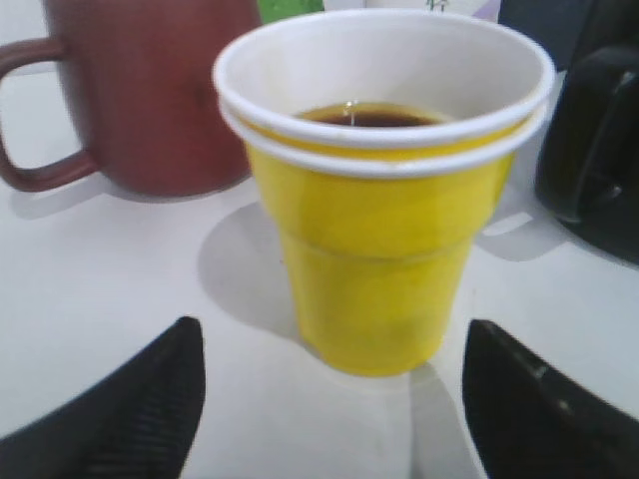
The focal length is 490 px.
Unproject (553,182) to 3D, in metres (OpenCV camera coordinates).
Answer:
(0.072, -0.013, 0.153)

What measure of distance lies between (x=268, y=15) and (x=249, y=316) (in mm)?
173

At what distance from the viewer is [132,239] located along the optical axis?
194mm

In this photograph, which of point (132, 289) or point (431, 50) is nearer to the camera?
point (431, 50)

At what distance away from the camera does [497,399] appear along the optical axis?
9.8 centimetres

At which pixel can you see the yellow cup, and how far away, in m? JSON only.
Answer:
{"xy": [384, 230], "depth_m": 0.094}

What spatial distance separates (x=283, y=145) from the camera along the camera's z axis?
0.292 ft

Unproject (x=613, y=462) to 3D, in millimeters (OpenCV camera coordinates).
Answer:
(38, 31, 64)

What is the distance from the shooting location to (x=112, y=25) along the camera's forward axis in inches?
6.59

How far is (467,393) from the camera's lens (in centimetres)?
11.5

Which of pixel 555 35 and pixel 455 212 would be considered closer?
pixel 455 212

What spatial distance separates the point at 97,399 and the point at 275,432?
0.193ft

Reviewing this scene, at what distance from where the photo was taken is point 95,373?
0.15 metres

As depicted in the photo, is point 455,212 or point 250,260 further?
point 250,260

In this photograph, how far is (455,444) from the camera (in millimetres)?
124

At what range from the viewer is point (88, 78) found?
182mm

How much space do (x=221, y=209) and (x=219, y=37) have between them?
6.8 centimetres

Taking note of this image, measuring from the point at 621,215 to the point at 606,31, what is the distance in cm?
5.9
